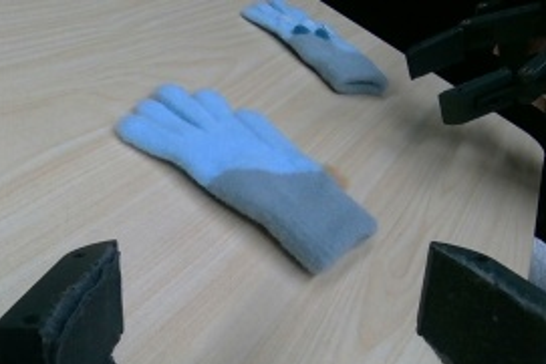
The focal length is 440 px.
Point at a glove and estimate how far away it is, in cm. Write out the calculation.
Location: (220, 143)
Opposite edges: (152, 99), (355, 242)
Apparent size = sqrt((355 - 152)**2 + (242 - 99)**2) = 248 px
Actual size ~ 12.7 cm
Distance from the camera = focal length * actual size / apparent size = 440 * 12.7 / 248 = 22.5 cm
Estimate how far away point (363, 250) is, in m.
0.221
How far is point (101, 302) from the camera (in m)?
0.084
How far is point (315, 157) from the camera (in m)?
0.261
